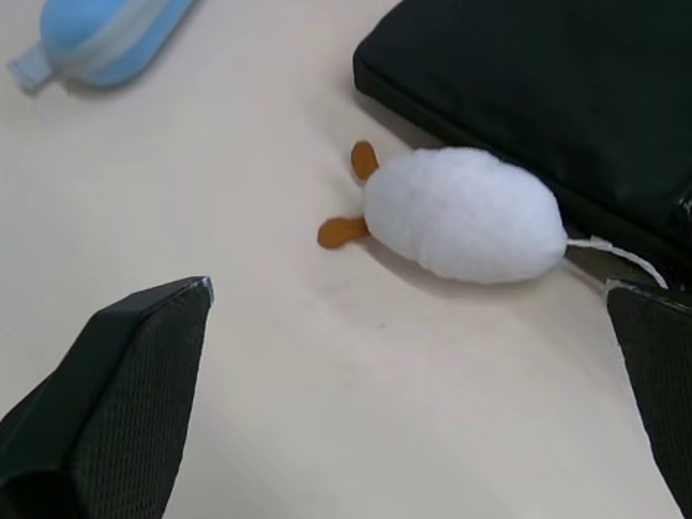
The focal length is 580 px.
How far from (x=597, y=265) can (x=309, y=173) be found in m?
0.154

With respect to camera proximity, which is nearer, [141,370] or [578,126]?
[141,370]

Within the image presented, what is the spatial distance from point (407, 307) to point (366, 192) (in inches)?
2.36

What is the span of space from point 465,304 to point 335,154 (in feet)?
0.396

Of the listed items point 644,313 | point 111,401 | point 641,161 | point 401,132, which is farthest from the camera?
point 401,132

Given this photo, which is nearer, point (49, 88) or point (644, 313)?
point (644, 313)

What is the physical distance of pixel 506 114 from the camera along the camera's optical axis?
264 millimetres

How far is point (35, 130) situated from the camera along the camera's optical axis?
0.398 m

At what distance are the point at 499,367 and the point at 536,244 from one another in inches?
2.06

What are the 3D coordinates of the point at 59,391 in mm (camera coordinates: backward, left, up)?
(-65, 32, -15)

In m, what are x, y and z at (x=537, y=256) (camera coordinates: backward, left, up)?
(-0.237, -0.079, 0.001)

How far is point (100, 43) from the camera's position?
1.164 ft

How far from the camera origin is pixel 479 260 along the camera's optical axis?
24.1 cm

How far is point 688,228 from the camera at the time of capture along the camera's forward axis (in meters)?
0.207

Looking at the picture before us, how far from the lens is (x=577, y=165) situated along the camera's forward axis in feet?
0.778

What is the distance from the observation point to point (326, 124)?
0.335 meters

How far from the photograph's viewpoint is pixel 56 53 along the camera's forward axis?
36.9 centimetres

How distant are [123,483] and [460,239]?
0.192 metres

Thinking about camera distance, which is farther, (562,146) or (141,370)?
(562,146)

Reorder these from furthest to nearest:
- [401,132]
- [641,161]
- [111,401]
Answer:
[401,132]
[641,161]
[111,401]

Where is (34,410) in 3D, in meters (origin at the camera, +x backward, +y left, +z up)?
(-0.063, 0.034, -0.016)

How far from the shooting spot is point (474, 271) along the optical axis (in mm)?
242

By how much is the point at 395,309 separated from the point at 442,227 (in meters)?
0.041
